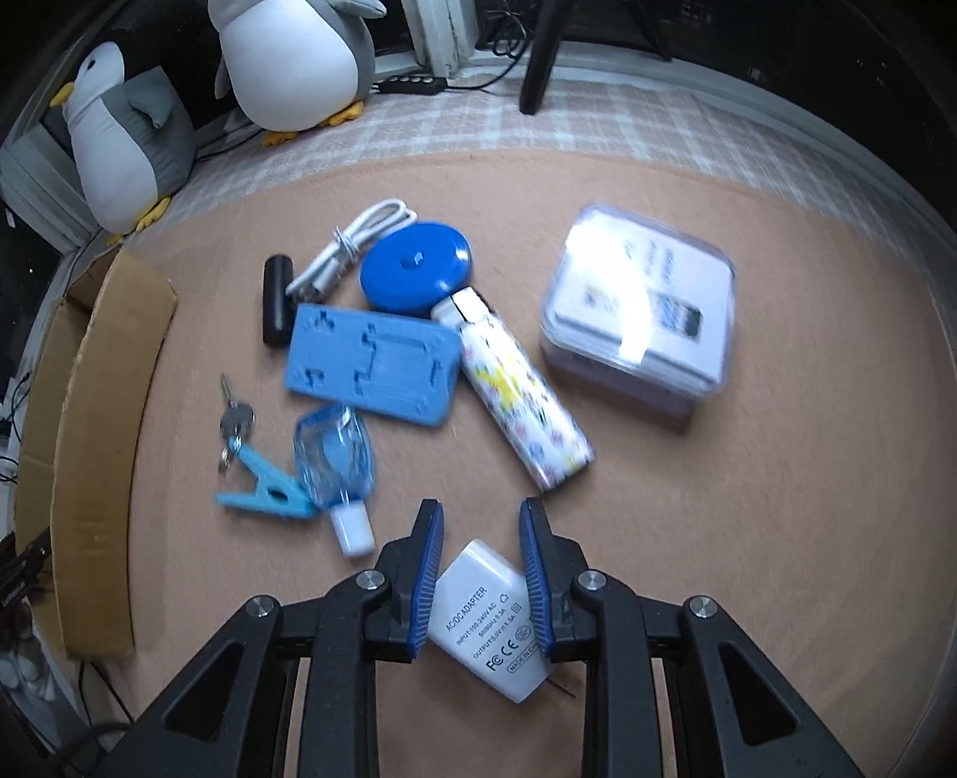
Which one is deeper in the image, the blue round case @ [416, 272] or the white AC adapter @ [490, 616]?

the blue round case

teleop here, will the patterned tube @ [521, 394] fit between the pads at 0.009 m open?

no

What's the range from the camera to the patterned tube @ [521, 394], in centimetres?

13 cm

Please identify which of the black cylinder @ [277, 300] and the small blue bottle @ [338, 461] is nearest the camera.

the small blue bottle

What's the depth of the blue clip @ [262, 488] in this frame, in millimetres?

130 mm

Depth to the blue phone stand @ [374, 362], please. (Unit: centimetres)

14 cm

